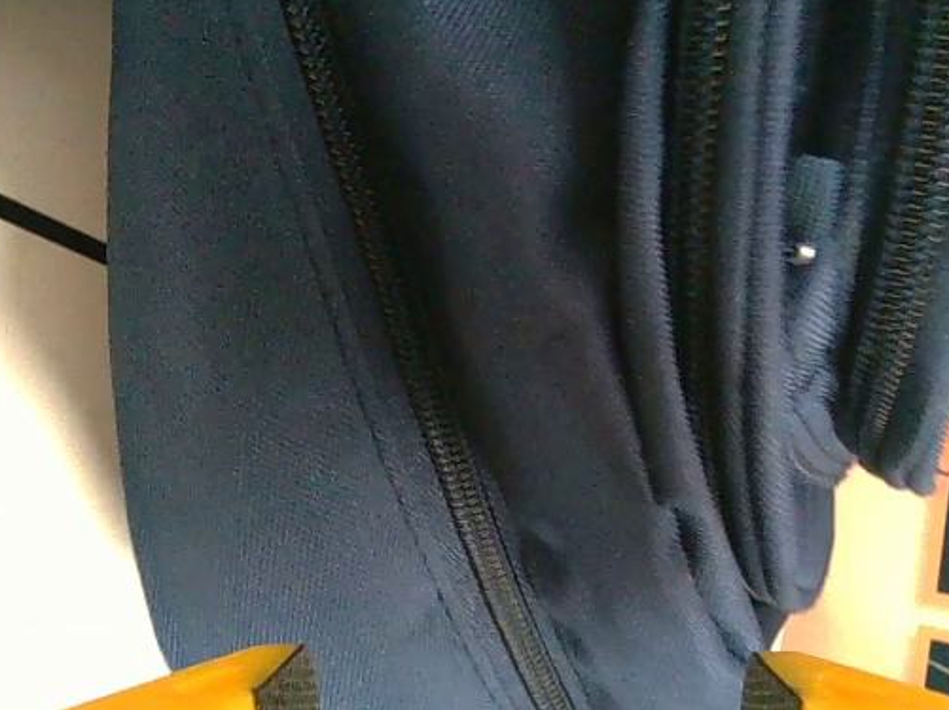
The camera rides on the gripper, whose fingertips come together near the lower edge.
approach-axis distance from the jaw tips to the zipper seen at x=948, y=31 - 4 cm
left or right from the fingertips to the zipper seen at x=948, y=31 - right
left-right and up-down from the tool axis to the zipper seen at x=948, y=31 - right by 5 cm, up by 7 cm
